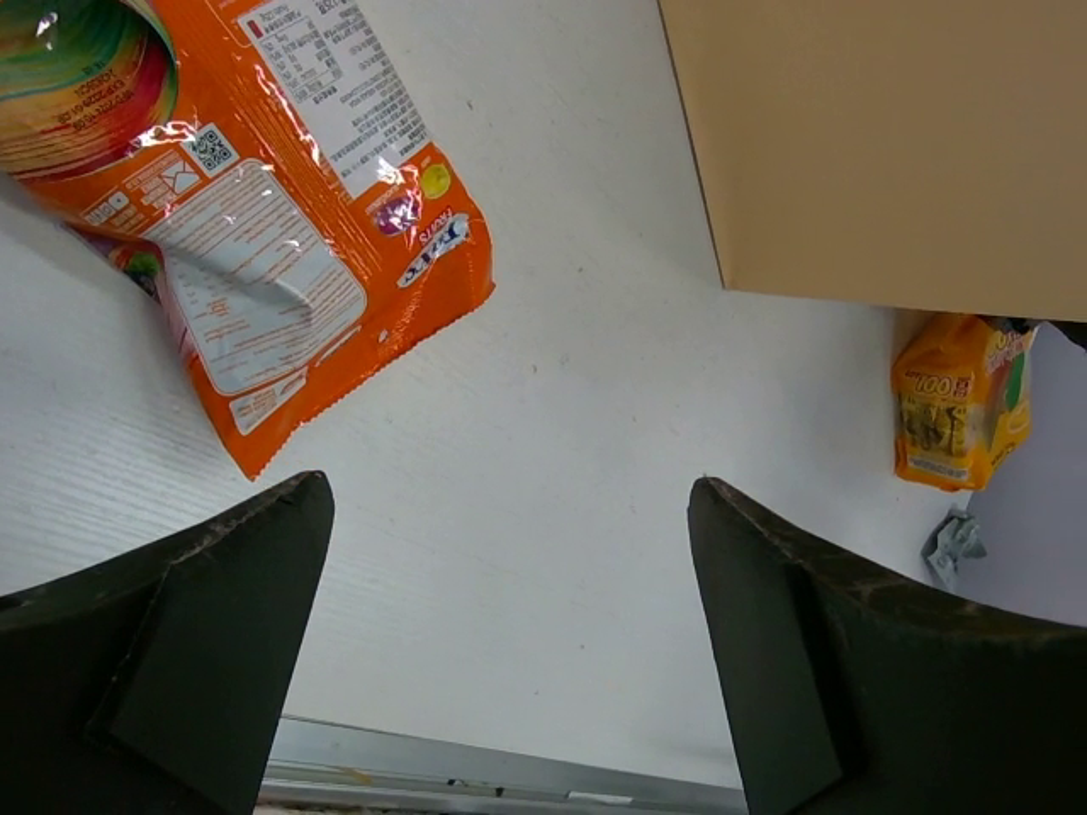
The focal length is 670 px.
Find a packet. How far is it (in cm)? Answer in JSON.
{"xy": [235, 148], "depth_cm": 19.8}
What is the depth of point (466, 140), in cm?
28.2
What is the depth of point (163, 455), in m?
0.235
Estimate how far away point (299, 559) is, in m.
0.132
